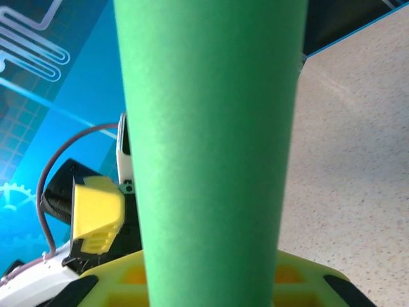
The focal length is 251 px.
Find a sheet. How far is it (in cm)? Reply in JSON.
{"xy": [210, 141], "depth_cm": 4.1}
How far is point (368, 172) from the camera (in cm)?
38.8
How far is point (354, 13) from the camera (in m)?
0.600
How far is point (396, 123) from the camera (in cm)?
38.5
